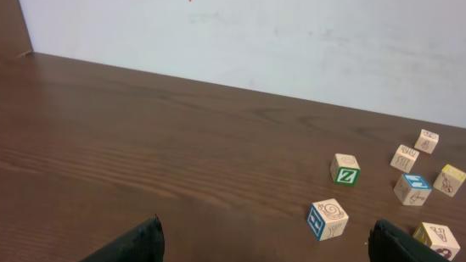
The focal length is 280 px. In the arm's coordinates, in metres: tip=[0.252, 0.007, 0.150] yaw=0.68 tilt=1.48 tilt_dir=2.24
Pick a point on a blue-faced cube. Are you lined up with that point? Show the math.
Blue-faced cube: at (413, 187)
Going straight down, the gripper lands: below the image
Offset right in the image ~ 0.210 m
Offset up in the image ~ 0.201 m
Image right, in the arm's axes = (cos(yaw), sin(yaw)) = (cos(0.68), sin(0.68)) = (0.778, 0.629)
Image up, in the arm's axes = (-sin(yaw), cos(yaw)) = (-0.629, 0.778)
Move = offset right * image right + offset up * image up = 0.210 * (0.778, 0.629) + 0.201 * (-0.629, 0.778) = (0.037, 0.288) m
Goal = tip + move = (0.252, 0.007) + (0.037, 0.288) = (0.289, 0.295) m
Length of the move = sqrt(0.037**2 + 0.288**2) = 0.290 m
Lined up (within 0.02 m)? 0.290 >= 0.02, so no
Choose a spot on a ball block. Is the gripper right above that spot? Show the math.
Ball block: at (406, 155)
Going straight down, the gripper lands: below the image
Offset right in the image ~ 0.237 m
Offset up in the image ~ 0.280 m
Image right, in the arm's axes = (cos(yaw), sin(yaw)) = (cos(0.68), sin(0.68)) = (0.778, 0.629)
Image up, in the arm's axes = (-sin(yaw), cos(yaw)) = (-0.629, 0.778)
Move = offset right * image right + offset up * image up = 0.237 * (0.778, 0.629) + 0.280 * (-0.629, 0.778) = (0.008, 0.367) m
Goal = tip + move = (0.252, 0.007) + (0.008, 0.367) = (0.260, 0.374) m
Length of the move = sqrt(0.008**2 + 0.367**2) = 0.367 m
Lined up (within 0.02 m)? 0.367 >= 0.02, so no
